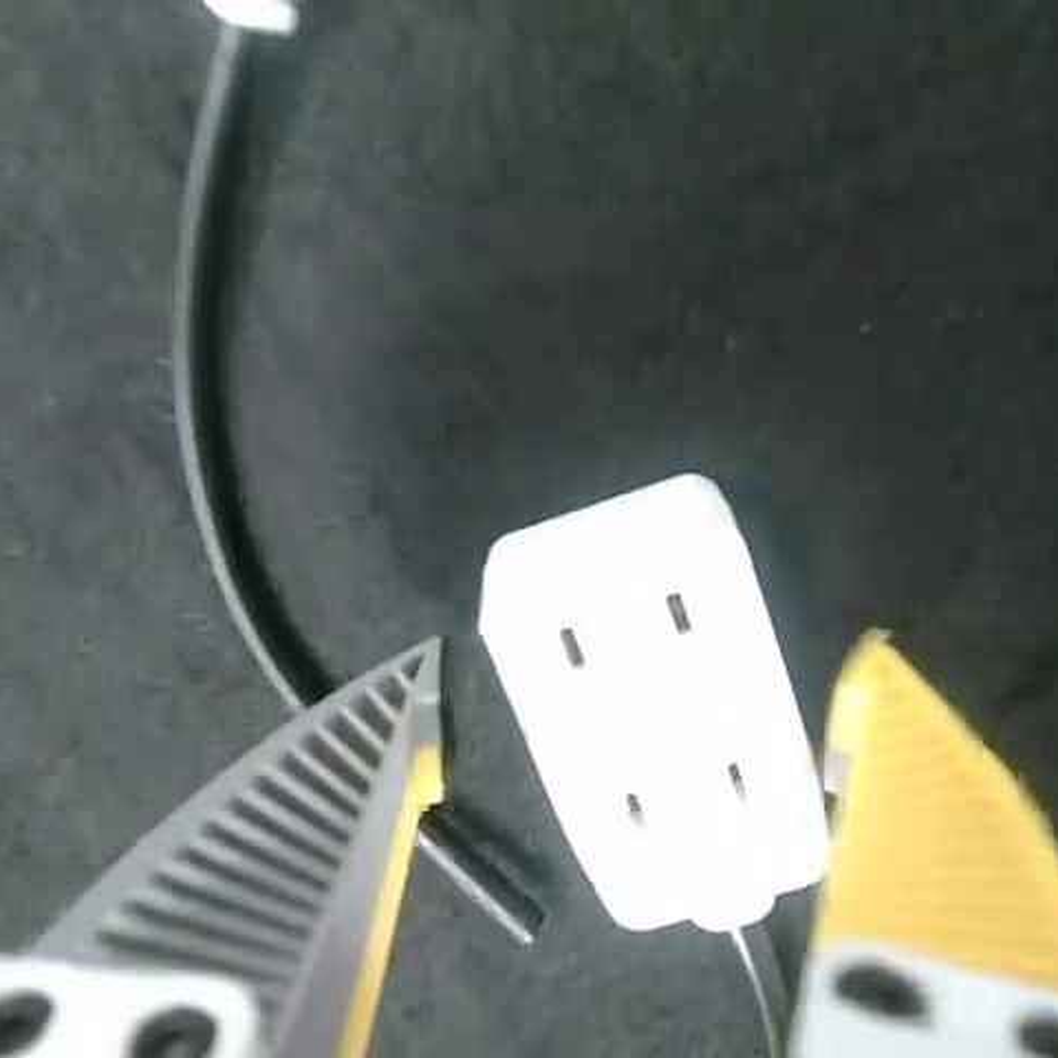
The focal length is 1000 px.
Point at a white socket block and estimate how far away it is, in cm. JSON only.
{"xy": [655, 706], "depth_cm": 11.6}
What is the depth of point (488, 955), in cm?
14.7
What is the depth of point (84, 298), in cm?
11.8
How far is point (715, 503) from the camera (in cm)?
11.7
